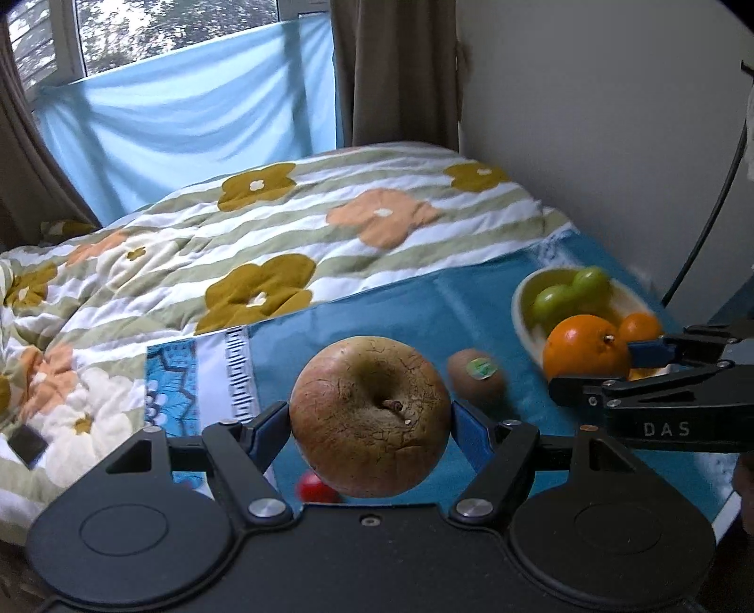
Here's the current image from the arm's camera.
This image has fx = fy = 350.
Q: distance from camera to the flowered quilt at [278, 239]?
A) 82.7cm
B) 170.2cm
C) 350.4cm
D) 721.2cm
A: A
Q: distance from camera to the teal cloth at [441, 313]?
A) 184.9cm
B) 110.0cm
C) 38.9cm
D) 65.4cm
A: C
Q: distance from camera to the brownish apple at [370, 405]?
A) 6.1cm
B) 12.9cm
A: B
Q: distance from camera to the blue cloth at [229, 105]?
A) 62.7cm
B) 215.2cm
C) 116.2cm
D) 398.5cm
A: C
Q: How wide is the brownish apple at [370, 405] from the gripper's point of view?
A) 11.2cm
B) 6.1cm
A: B
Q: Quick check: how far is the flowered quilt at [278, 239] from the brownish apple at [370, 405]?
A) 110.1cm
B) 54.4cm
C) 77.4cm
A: C
